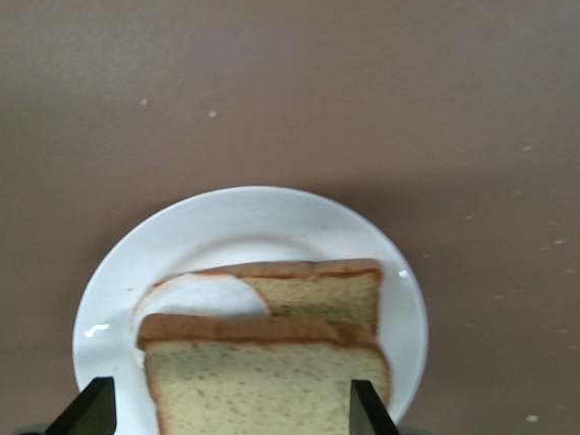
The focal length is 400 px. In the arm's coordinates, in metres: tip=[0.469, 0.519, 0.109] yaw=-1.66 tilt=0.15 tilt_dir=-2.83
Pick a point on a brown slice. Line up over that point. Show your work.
Brown slice: pixel (327, 294)
Where the gripper would land: (235, 314)
Gap right in the image ≈ 0.056 m
Gap up in the image ≈ 0.009 m
Image right, in the arm's axes = (cos(yaw), sin(yaw)) = (cos(-1.66), sin(-1.66)) = (-0.089, -0.996)
Image up, in the arm's axes = (-sin(yaw), cos(yaw)) = (0.996, -0.089)
Move = gap right × image right + gap up × image up = 0.056 × (-0.089, -0.996) + 0.009 × (0.996, -0.089) = (0.004, -0.057) m
Target = tip + move = (0.469, 0.519) + (0.004, -0.057) = (0.473, 0.462) m
Distance to move = √(0.004² + (-0.057)²) = 0.057 m
Lined up to begin with (within 0.02 m)? 0.057 ≥ 0.02, so no
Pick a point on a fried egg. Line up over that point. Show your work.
Fried egg: pixel (205, 296)
Where the gripper would land: (235, 314)
Gap right in the image ≈ -0.018 m
Gap up in the image ≈ 0.007 m
Image right, in the arm's axes = (cos(yaw), sin(yaw)) = (cos(-1.66), sin(-1.66)) = (-0.089, -0.996)
Image up, in the arm's axes = (-sin(yaw), cos(yaw)) = (0.996, -0.089)
Move = gap right × image right + gap up × image up = -0.018 × (-0.089, -0.996) + 0.007 × (0.996, -0.089) = (0.009, 0.017) m
Target = tip + move = (0.469, 0.519) + (0.009, 0.017) = (0.478, 0.536) m
Distance to move = √(0.009² + 0.017²) = 0.019 m
Lined up to begin with (within 0.02 m)? 0.019 < 0.02, so yes
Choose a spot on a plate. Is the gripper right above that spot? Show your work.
Plate: pixel (240, 217)
Where the gripper would land: (235, 314)
Gap right in the image ≈ 0.005 m
Gap up in the image ≈ 0.056 m
Image right, in the arm's axes = (cos(yaw), sin(yaw)) = (cos(-1.66), sin(-1.66)) = (-0.089, -0.996)
Image up, in the arm's axes = (-sin(yaw), cos(yaw)) = (0.996, -0.089)
Move = gap right × image right + gap up × image up = 0.005 × (-0.089, -0.996) + 0.056 × (0.996, -0.089) = (0.055, -0.010) m
Target = tip + move = (0.469, 0.519) + (0.055, -0.010) = (0.524, 0.509) m
Distance to move = √(0.055² + (-0.010)²) = 0.056 m
Lined up (within 0.02 m)? 0.056 ≥ 0.02, so no
